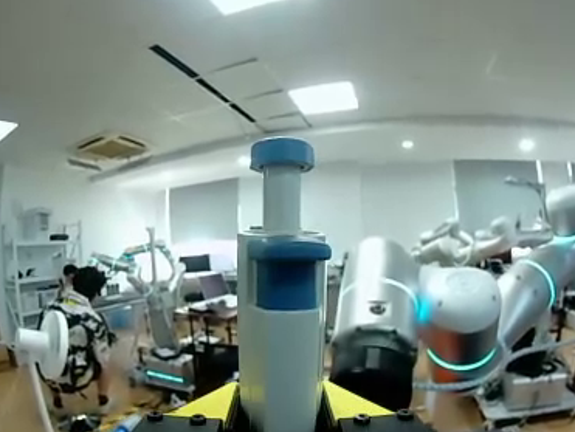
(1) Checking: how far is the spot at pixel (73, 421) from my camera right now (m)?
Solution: 1.60 m
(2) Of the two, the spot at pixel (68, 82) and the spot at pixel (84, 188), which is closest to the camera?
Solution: the spot at pixel (68, 82)
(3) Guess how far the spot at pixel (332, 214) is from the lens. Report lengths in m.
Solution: 5.21 m
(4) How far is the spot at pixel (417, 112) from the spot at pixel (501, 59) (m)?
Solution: 1.39 m
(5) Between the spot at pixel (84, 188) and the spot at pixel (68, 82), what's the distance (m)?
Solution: 3.01 m
